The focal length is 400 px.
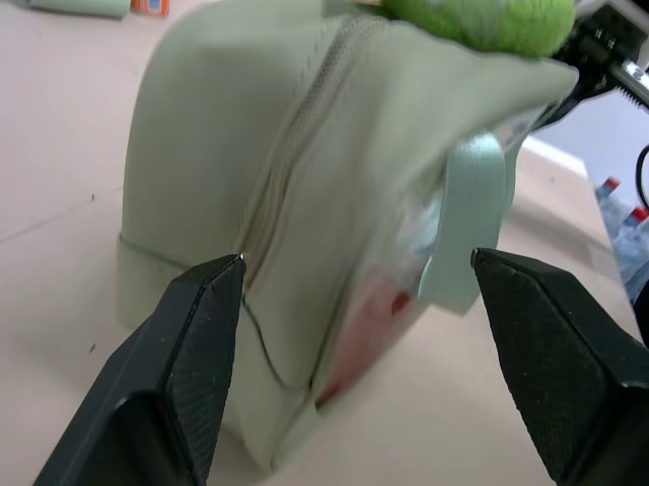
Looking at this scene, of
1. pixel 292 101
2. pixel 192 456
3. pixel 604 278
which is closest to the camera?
pixel 192 456

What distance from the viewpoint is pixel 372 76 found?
0.096 m

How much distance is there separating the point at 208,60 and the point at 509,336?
100 millimetres

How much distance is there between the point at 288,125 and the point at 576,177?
67.0 centimetres

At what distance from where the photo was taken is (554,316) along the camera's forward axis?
69 mm

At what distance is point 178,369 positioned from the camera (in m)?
0.061

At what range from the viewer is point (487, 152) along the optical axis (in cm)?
10.3

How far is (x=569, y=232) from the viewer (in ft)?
1.447

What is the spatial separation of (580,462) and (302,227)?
73 millimetres

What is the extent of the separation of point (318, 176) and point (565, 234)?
1.400 feet

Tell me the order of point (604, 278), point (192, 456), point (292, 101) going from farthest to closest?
point (604, 278) > point (292, 101) > point (192, 456)

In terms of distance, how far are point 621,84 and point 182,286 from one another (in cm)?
30.9

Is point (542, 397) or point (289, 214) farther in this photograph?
point (289, 214)

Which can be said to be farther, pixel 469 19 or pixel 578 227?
pixel 578 227

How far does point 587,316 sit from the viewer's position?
66mm

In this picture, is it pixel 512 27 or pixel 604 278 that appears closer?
pixel 512 27

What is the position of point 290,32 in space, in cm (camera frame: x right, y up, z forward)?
(-0.9, 5.4, 10.1)

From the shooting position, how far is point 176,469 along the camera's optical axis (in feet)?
0.206

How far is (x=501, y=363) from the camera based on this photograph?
89 millimetres

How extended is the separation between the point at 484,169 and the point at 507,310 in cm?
3.8

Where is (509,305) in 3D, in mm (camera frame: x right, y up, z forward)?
(39, -13, 84)

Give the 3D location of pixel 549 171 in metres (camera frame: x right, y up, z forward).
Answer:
(0.336, 0.109, 0.598)

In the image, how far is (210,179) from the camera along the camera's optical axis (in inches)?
4.27
